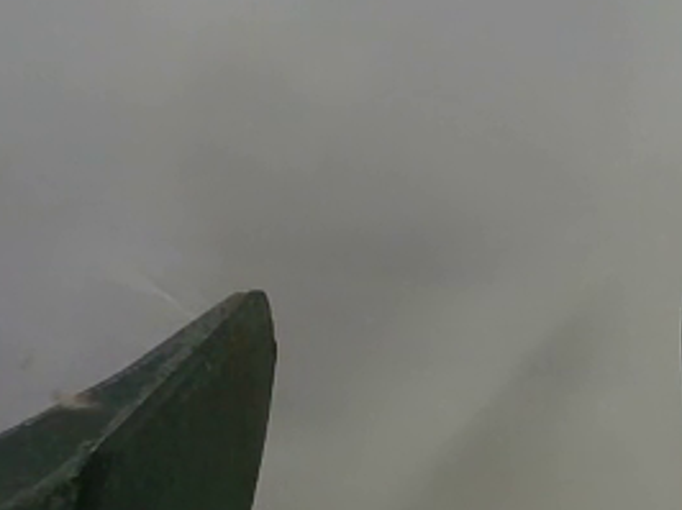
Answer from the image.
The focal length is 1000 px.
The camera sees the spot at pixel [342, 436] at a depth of 9.9 inches.
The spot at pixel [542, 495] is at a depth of 9.2 inches.
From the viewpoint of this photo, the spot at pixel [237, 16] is 7.4 inches away.
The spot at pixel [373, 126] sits 7.4 inches from the camera.
